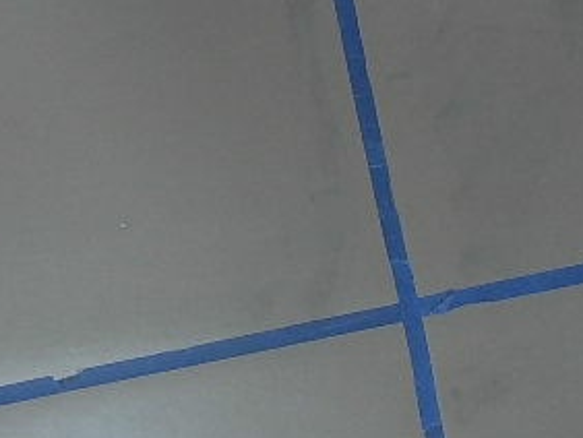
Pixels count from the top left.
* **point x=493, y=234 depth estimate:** 49.5 cm
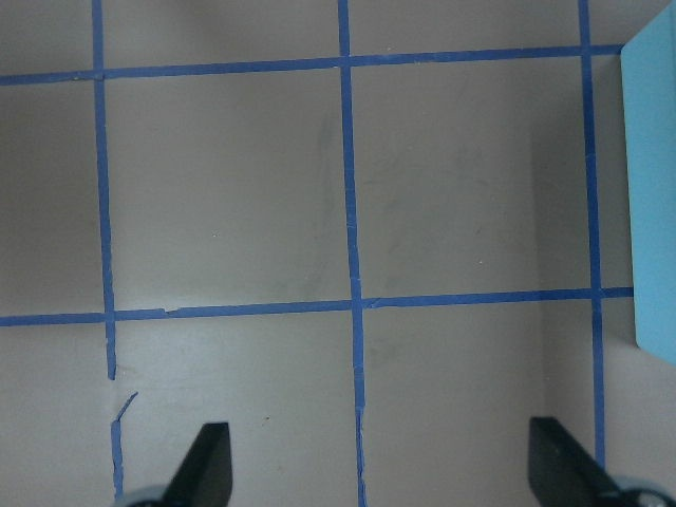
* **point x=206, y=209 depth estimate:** 48.7 cm
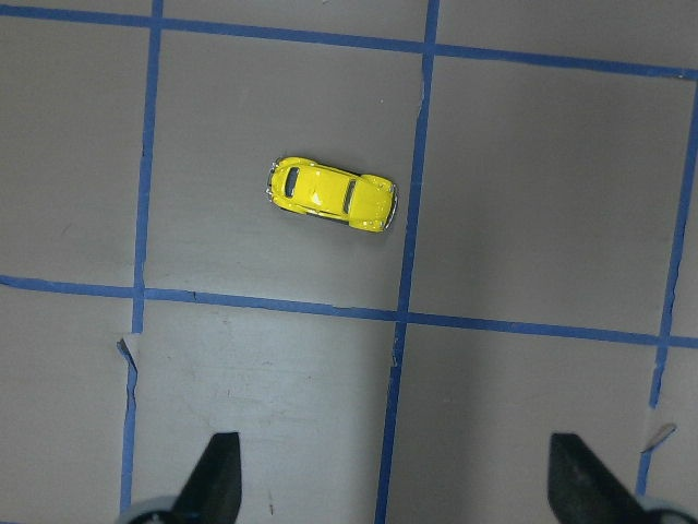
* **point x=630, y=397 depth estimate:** 47.0 cm
